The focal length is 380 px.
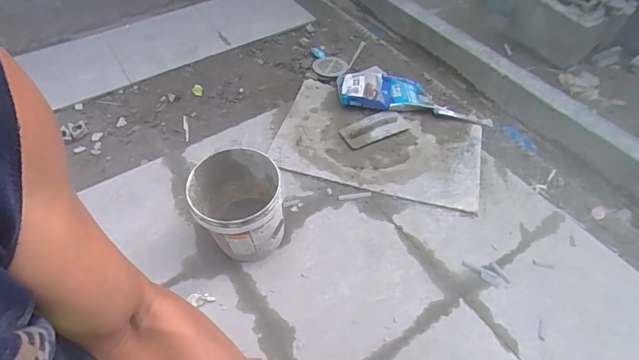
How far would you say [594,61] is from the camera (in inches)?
79.66

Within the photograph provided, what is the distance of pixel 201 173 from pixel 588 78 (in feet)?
6.947

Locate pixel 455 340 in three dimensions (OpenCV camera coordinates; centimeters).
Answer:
(42.3, 50.0, 117.7)

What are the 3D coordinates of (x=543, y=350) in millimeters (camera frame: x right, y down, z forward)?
(681, 517, 1147)

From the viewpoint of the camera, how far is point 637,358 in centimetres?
112.5

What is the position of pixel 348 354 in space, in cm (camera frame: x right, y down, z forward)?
(8.9, 53.3, 115.8)

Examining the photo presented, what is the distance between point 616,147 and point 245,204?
5.149 feet

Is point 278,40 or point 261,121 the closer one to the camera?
point 261,121

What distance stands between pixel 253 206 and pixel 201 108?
2.430 ft

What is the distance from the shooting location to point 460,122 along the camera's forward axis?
1637 mm

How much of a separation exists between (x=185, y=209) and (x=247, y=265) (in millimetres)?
364

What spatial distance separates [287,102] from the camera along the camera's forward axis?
186.6 cm

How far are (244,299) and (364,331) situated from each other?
0.412m

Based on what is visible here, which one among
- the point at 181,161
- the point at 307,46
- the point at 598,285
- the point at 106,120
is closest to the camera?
the point at 598,285

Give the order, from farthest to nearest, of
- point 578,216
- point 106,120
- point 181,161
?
point 106,120 > point 181,161 > point 578,216

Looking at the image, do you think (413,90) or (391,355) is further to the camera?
(413,90)

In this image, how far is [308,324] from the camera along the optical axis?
1.228 m

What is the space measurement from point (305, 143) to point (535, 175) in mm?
950

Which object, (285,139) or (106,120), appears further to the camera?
(106,120)

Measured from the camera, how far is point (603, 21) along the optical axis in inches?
71.89

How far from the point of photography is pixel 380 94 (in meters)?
1.673

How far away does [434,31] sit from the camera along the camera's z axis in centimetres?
195.4

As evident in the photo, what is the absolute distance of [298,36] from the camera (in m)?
2.121
